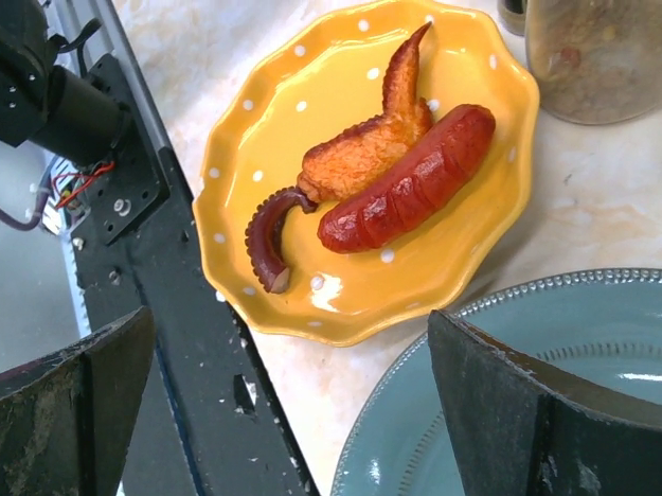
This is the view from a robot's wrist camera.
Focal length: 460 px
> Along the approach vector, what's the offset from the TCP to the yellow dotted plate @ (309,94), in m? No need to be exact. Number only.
0.18
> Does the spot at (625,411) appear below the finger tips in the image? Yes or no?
Yes
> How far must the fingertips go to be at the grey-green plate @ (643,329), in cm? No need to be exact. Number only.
13
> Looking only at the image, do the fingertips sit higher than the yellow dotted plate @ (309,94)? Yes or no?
No
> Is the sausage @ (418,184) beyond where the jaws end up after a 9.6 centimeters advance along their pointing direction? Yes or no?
No
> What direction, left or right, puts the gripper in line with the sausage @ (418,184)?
right
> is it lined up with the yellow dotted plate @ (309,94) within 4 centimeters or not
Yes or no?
Yes
